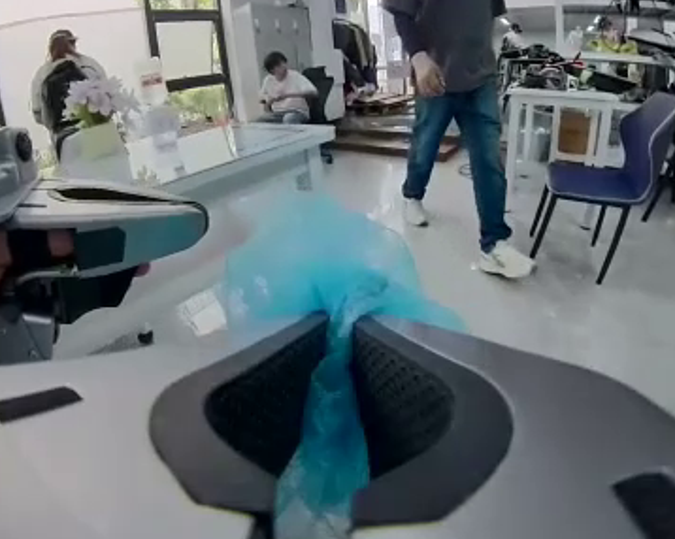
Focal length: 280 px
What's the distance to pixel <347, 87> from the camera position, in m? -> Roughly 3.654 meters
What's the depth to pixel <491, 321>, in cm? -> Roughly 106.7 centimeters
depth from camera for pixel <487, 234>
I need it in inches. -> Roughly 47.2 inches
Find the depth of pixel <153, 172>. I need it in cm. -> Roughly 35.9 centimeters
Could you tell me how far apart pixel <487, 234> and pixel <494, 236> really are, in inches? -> Roughly 1.4 inches
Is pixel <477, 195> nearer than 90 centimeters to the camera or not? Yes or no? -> No
